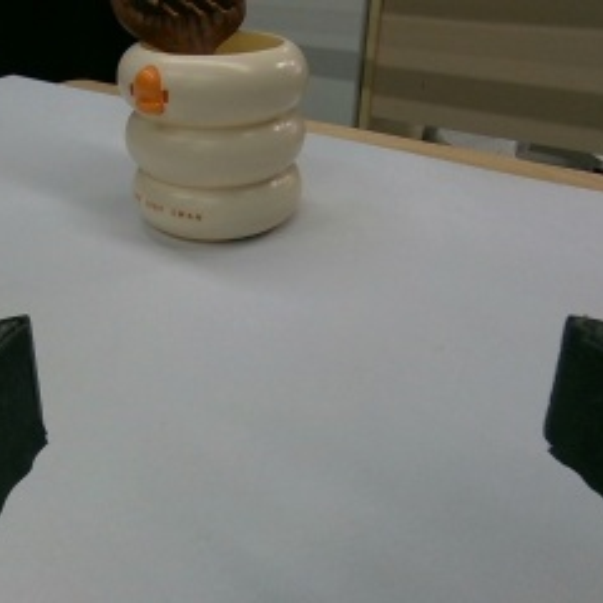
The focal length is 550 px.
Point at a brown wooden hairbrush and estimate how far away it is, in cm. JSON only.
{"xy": [182, 26], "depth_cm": 28.9}
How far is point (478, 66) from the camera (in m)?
1.315
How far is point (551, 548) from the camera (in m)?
0.160
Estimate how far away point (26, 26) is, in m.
1.223
